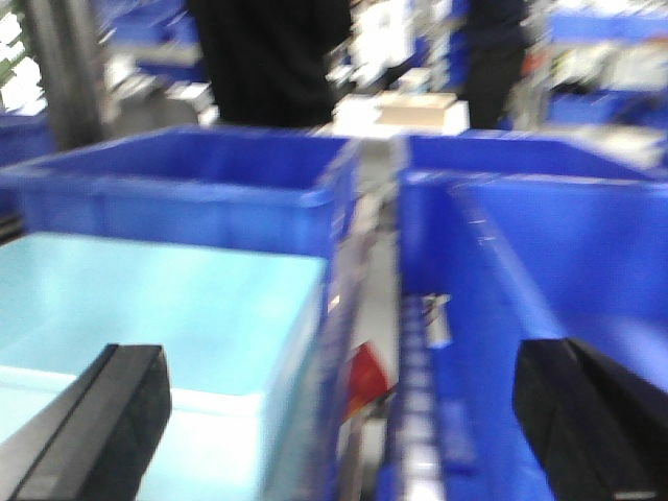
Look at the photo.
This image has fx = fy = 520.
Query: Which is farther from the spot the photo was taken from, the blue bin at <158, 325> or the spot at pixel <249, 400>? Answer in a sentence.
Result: Of the blue bin at <158, 325> and the spot at pixel <249, 400>, the one sitting further away is the blue bin at <158, 325>.
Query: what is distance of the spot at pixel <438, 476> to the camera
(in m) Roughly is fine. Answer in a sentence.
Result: The spot at pixel <438, 476> has a depth from the camera of 0.40 m.
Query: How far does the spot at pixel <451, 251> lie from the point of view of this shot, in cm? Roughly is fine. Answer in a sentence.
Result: In this image, the depth of the spot at pixel <451, 251> is roughly 65 cm.
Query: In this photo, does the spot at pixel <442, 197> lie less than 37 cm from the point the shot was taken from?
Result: no
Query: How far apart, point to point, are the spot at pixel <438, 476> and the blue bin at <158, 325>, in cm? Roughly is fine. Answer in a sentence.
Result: The segment joining the spot at pixel <438, 476> and the blue bin at <158, 325> has a length of 27 cm.
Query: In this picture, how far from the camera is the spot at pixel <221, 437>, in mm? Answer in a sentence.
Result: From the lens, the spot at pixel <221, 437> is about 323 mm away.
